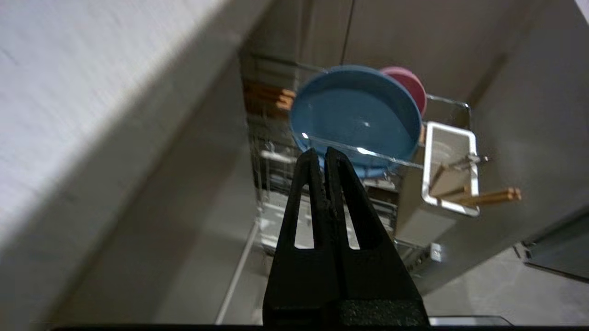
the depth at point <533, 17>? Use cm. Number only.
47.0
